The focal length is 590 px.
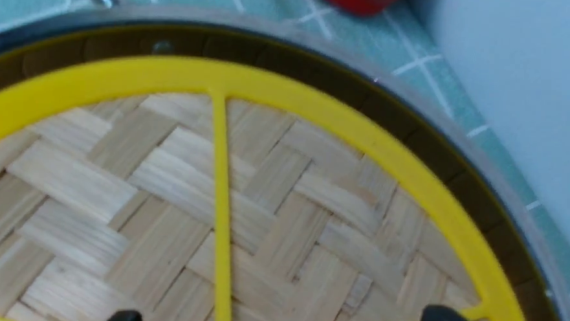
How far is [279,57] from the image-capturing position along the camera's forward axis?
9.47 inches

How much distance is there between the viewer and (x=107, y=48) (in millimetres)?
225

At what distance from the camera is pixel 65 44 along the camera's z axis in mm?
218

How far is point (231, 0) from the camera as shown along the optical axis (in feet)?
1.089

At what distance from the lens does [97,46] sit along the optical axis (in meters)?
0.223

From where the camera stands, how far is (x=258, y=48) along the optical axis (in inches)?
9.39

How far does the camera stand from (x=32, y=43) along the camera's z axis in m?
0.213

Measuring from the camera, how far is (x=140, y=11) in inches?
8.93

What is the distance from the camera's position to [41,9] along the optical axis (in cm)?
30.0
